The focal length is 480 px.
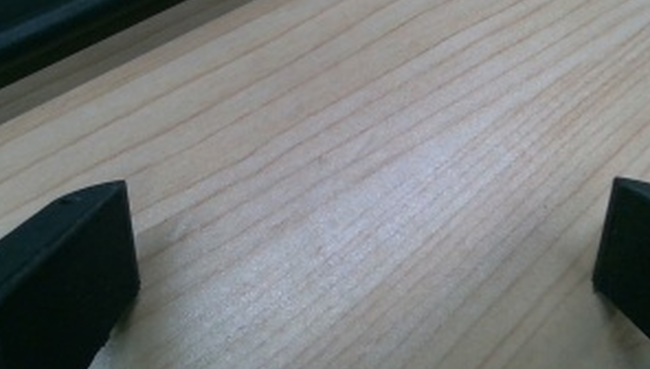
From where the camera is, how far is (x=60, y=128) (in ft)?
0.482

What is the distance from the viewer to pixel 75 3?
0.153 m

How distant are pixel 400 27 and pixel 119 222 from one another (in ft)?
0.390

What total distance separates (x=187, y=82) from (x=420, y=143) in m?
0.078

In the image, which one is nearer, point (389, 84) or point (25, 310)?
point (25, 310)

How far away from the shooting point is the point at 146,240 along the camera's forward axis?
13.2 cm

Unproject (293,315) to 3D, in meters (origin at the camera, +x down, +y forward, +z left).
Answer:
(0.034, 0.124, 0.008)

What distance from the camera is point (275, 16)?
6.60 inches

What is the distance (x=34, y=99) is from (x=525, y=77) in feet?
0.530

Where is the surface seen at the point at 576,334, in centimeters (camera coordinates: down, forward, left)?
(3.8, 12.4, -6.4)

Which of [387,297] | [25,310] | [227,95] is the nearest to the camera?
[25,310]

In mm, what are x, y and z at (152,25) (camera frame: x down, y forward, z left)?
(-56, 165, 61)

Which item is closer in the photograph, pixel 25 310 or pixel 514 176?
pixel 25 310

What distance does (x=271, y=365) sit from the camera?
0.119 meters

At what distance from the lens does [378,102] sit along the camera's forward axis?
153 mm

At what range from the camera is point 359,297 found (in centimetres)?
12.7

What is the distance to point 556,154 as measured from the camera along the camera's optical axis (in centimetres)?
14.6

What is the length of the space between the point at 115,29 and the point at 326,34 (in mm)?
74

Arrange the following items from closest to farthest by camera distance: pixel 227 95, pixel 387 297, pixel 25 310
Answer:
pixel 25 310, pixel 387 297, pixel 227 95

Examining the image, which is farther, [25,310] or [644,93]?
[644,93]

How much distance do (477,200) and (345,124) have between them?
46 mm

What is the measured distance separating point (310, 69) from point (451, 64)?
0.047 meters

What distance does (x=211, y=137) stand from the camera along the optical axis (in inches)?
5.77
